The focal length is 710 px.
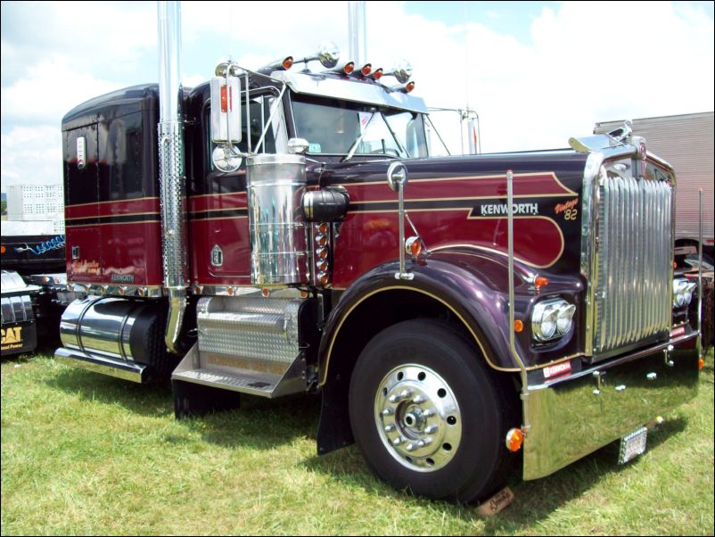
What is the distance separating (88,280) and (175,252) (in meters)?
1.57

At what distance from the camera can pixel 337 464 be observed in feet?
15.4

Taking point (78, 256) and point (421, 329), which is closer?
point (421, 329)

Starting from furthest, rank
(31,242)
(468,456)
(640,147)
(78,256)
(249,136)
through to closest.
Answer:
1. (31,242)
2. (78,256)
3. (249,136)
4. (640,147)
5. (468,456)

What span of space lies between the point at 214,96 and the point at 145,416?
9.81ft

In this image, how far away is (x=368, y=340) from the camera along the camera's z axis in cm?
476

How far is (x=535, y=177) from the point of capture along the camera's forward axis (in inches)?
163

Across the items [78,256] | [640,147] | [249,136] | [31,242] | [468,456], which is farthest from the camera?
[31,242]

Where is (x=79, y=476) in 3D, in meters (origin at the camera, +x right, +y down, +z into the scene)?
(-1.79, 1.34, 4.59)

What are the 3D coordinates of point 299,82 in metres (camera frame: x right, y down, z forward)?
(-0.44, -1.39, 5.33)

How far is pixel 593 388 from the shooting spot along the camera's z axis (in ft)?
12.7

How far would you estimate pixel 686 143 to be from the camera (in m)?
12.4

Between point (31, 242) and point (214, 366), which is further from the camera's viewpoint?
point (31, 242)

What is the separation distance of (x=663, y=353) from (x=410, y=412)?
1.81m

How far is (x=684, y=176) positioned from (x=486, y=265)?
996 cm

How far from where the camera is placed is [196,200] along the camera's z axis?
19.5ft

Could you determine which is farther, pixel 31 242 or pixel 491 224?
pixel 31 242

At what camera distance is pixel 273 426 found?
5680 mm

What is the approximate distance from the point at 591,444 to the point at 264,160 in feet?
8.88

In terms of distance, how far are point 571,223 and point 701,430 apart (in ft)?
7.60

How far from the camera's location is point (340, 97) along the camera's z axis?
551 centimetres

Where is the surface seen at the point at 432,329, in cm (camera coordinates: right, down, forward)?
(42, 34, 402)

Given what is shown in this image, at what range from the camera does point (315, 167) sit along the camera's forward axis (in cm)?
516
